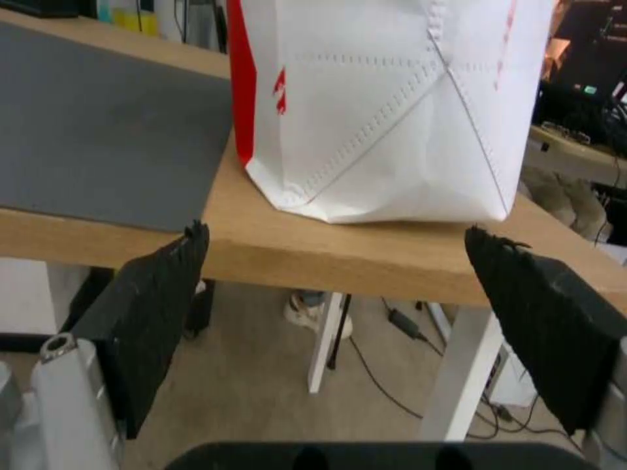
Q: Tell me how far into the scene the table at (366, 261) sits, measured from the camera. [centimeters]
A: 19.4 cm
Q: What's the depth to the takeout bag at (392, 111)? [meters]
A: 0.204 m
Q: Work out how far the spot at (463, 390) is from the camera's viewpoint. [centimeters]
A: 36.9 cm
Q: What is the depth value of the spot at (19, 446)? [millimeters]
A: 66 mm
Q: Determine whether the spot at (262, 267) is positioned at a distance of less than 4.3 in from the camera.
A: no
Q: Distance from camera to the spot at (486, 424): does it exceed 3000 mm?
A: no
